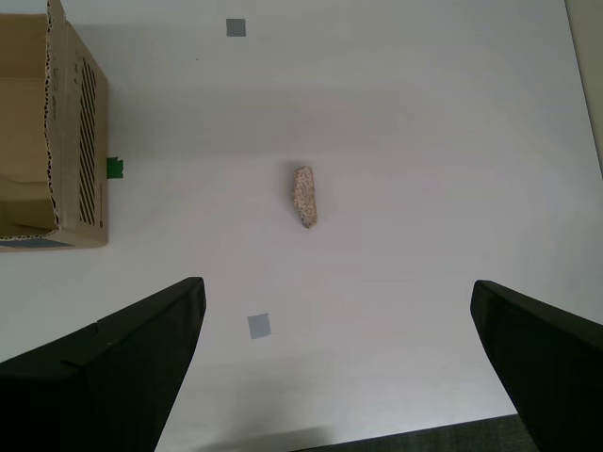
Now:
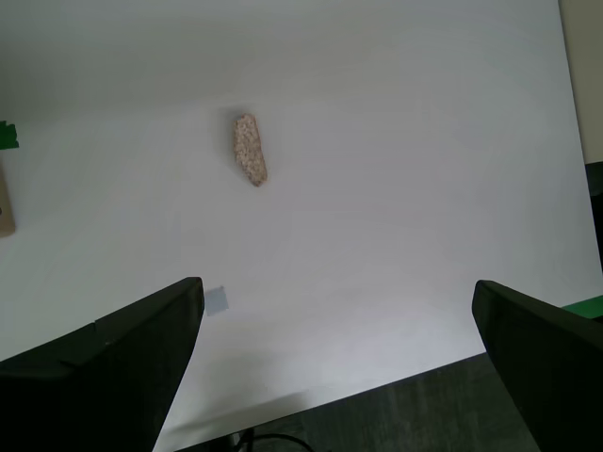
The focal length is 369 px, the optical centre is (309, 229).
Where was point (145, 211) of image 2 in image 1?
[207, 241]
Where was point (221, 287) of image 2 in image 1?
[266, 314]
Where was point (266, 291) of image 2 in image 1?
[302, 325]
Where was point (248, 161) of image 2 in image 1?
[303, 205]
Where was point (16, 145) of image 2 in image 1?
[121, 176]
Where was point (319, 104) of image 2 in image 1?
[365, 165]
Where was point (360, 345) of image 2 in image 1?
[386, 390]
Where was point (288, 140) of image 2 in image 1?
[335, 193]
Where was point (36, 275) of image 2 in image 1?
[111, 284]
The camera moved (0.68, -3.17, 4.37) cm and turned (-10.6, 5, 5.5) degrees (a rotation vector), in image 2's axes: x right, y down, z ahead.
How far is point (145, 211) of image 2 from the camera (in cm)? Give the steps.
In image 1: (207, 241)
Lens distortion: small
Without the rotation = (207, 241) rotated by (10.6, -5, -5.5) degrees = (169, 183)
Disparity in y = 183 - 211 = -28 px
Pixels from centre = 183 - 229 = -46 px
Depth = (focal length × move down - pixels from centre × move ahead) / disparity = (369 × (-3.17) - (-46) × 4.37) / (-28) = (-1169.73 - (-201.02)) / (-28) = -968.71 / (-28) = 34.6 cm
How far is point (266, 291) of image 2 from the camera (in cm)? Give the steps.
In image 1: (302, 325)
Lens distortion: small
Without the rotation = (302, 325) rotated by (10.6, -5, -5.5) degrees = (276, 257)
Disparity in y = 257 - 291 = -34 px
Pixels from centre = 257 - 229 = 28 px
Depth = (focal length × move down - pixels from centre × move ahead) / disparity = (369 × (-3.17) - 28 × 4.37) / (-34) = (-1169.73 - 122.36) / (-34) = -1292.09 / (-34) = 38.0 cm
